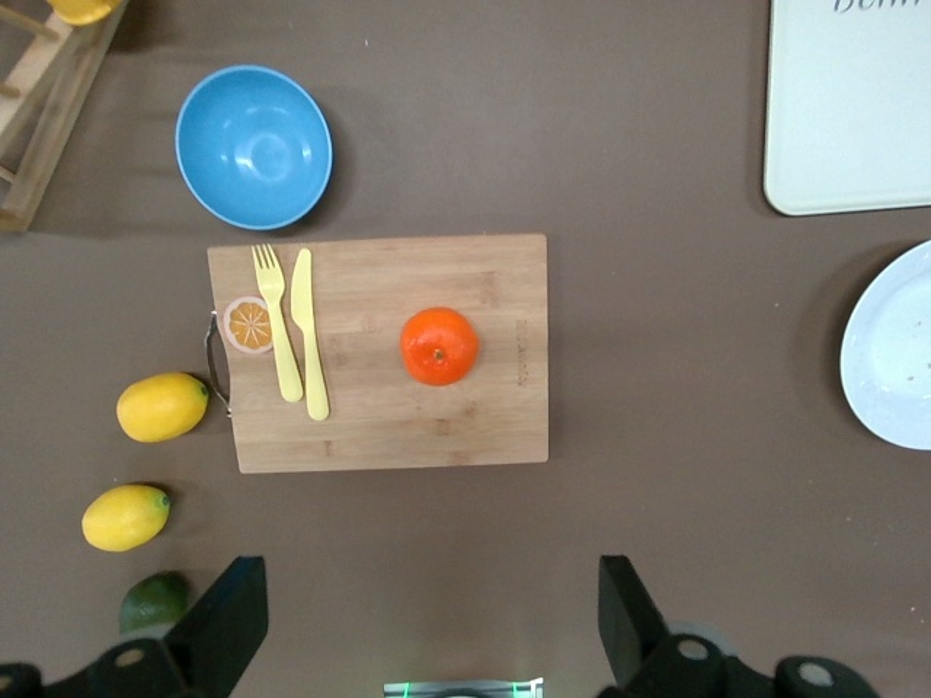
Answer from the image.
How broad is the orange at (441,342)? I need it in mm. 73 mm
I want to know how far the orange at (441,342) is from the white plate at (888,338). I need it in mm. 468 mm
